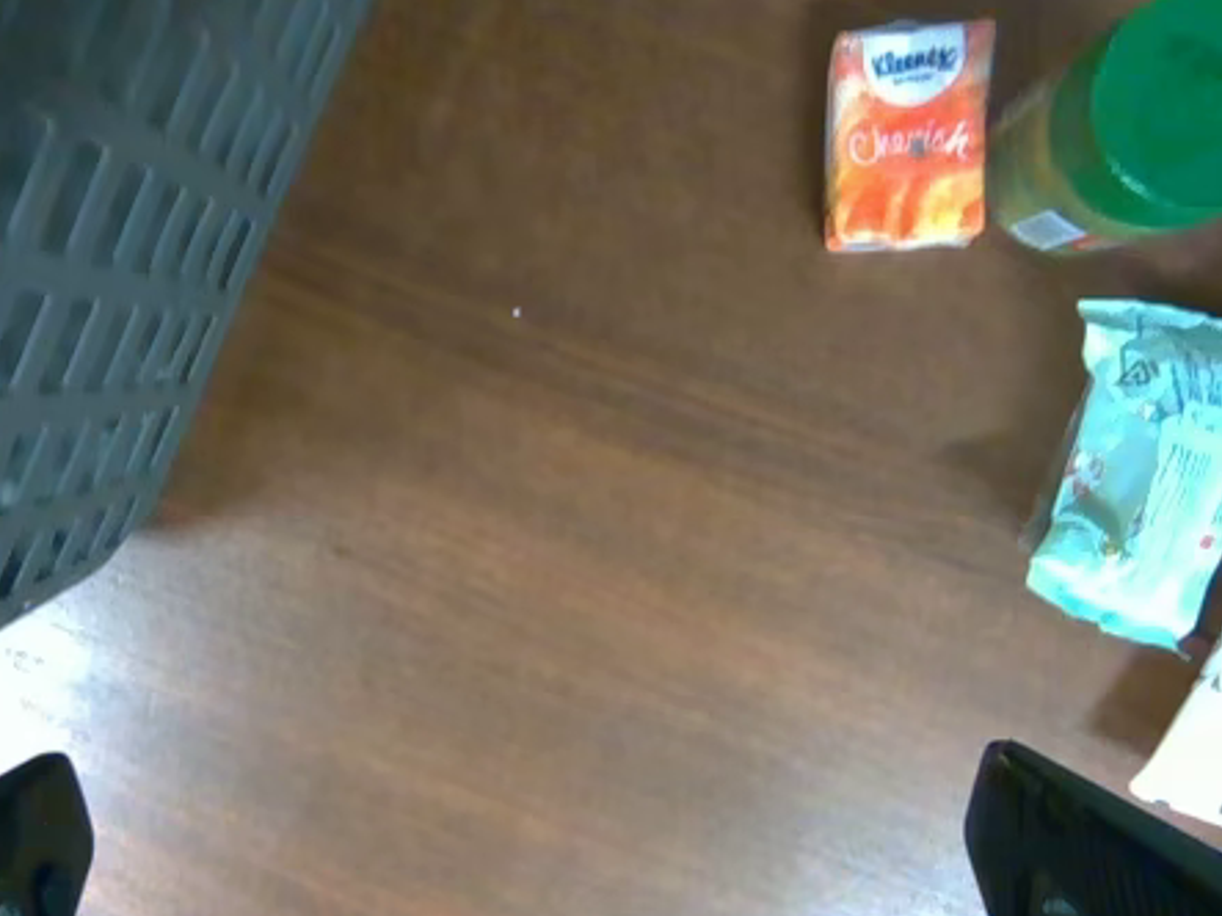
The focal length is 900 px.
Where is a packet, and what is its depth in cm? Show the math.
Pixel: (908, 67)
Edge pixels: (828, 132), (982, 137)
Size in pixels = sqrt((982 - 828)**2 + (137 - 132)**2) = 154 px
Real size ~ 5.3 cm
Depth = focal length * real size / size in pixels = 900 * 5.3 / 154 = 31.0 cm
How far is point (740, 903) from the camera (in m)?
0.373
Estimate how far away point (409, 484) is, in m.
0.371
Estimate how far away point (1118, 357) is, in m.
0.304
